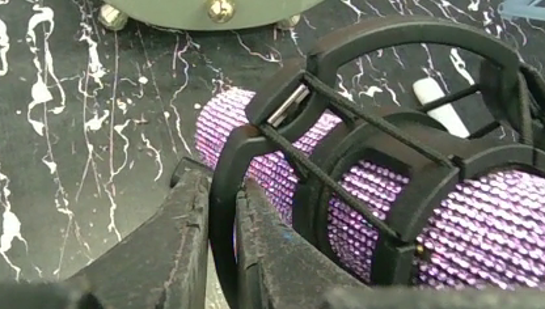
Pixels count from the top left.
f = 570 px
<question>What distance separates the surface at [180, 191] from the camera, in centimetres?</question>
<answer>12.9</answer>
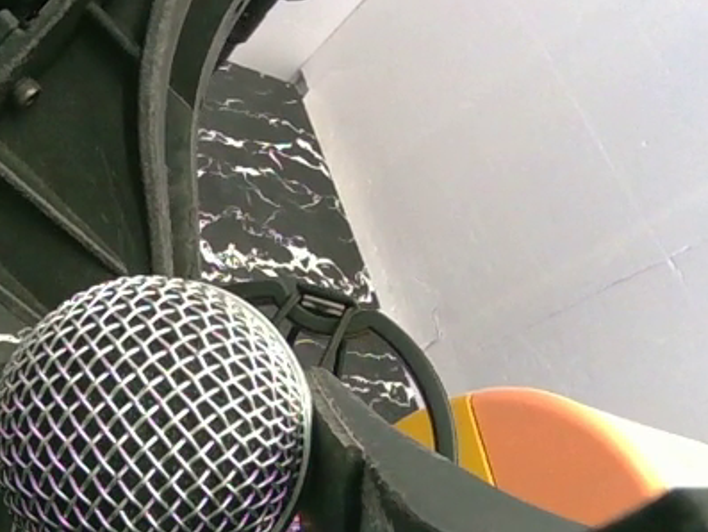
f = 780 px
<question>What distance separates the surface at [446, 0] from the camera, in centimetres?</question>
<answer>80.3</answer>
